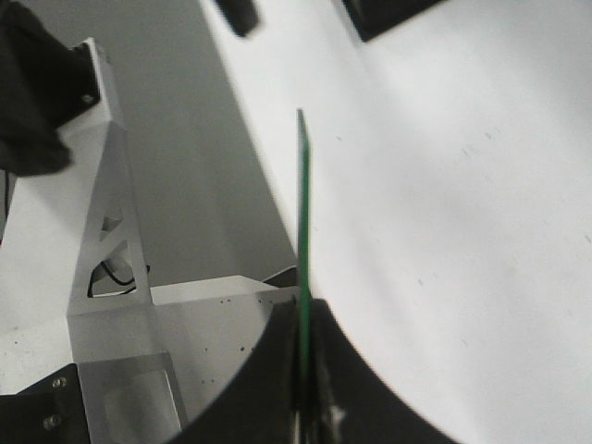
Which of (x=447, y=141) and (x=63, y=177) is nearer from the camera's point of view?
(x=447, y=141)

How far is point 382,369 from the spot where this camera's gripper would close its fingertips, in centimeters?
16.2

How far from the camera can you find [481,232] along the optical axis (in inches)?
10.47

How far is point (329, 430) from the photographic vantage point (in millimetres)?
65

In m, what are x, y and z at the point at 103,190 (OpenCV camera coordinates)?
(-0.182, -0.020, 0.439)

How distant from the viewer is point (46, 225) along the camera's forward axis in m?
0.447

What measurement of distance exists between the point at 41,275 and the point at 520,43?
468 millimetres

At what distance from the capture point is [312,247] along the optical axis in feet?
0.980

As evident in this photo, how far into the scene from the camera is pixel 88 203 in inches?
17.10

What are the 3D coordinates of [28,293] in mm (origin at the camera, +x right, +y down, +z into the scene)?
(-273, 85, 474)

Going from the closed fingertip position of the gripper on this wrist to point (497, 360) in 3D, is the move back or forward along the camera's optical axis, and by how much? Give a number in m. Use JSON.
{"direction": "forward", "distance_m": 0.126}

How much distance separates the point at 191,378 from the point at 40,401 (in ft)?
0.862

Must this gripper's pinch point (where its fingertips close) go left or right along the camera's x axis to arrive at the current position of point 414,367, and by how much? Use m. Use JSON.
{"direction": "right", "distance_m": 0.065}

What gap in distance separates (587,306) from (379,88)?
0.604ft

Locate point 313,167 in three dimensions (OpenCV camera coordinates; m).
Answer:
(0.014, -0.031, 0.319)

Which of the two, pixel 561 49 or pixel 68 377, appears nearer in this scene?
pixel 561 49

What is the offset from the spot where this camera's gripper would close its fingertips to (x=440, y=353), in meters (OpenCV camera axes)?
(0.078, 0.046, 0.136)

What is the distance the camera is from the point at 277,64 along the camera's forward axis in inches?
14.17

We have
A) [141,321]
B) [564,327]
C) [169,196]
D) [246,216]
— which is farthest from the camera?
[169,196]

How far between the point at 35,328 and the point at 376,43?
0.433m

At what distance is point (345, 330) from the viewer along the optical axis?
0.899 feet

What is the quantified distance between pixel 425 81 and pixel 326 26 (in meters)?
0.096

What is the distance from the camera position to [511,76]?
11.47 inches

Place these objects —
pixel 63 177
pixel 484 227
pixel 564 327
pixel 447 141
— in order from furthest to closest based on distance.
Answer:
pixel 63 177
pixel 447 141
pixel 484 227
pixel 564 327

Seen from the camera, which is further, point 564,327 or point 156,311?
point 156,311

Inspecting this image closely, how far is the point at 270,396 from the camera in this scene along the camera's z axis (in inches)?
2.87

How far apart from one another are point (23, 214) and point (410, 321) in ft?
1.261
